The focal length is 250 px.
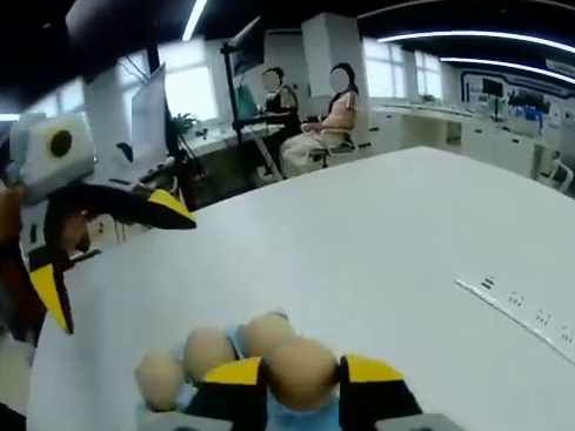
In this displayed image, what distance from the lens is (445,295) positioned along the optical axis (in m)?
0.206

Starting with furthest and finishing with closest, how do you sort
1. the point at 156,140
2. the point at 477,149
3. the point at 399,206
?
the point at 477,149 → the point at 156,140 → the point at 399,206

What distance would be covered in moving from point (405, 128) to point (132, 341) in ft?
10.080

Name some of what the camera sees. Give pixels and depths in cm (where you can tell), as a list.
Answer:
- egg (301,372): 9.2 cm
- long white strip (539,329)

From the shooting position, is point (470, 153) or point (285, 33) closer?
point (470, 153)

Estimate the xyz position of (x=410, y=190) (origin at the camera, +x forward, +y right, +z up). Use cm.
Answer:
(44.9, 24.5, 5.4)

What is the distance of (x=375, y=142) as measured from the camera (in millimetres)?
3127

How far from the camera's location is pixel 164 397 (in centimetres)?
12.0

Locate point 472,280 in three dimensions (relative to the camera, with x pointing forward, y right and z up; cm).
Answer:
(21.4, 20.7, -6.8)

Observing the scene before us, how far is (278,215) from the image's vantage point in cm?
43.0

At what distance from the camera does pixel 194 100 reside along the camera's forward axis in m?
3.502

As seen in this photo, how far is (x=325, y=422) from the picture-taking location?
10.9 cm

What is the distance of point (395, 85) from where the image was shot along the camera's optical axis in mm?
4338

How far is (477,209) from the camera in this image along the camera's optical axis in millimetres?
347

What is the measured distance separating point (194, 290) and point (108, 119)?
4016mm

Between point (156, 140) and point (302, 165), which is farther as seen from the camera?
point (302, 165)

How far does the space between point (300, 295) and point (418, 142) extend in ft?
10.238

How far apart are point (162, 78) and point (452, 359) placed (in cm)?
68.7
